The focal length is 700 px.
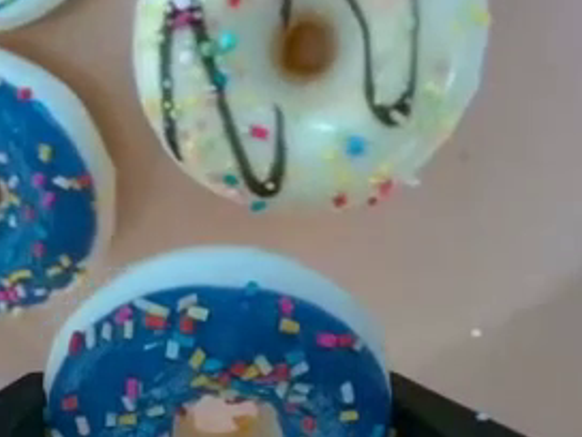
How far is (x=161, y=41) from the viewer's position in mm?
98

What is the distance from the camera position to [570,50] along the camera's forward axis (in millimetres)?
114

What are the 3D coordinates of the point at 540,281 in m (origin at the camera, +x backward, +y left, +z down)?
(-0.128, -0.041, 0.011)

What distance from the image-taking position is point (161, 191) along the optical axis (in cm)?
12.5

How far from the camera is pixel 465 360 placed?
133 mm

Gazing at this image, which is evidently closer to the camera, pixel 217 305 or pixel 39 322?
pixel 217 305

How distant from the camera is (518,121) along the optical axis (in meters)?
0.118

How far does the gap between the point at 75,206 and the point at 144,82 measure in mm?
23

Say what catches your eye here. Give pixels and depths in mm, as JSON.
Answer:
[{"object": "blue donut", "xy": [215, 425], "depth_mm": 94}]

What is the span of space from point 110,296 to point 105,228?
1.24 inches

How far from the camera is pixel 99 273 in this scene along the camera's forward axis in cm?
13.0

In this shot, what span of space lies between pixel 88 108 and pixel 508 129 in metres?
0.068

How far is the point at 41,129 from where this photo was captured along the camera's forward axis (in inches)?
4.11

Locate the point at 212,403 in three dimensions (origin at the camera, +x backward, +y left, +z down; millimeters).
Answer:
(-93, 11, 25)

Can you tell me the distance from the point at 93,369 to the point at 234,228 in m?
0.049

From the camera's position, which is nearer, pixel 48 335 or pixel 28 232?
pixel 28 232

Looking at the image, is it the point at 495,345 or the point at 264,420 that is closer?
the point at 264,420

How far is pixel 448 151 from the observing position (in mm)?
120
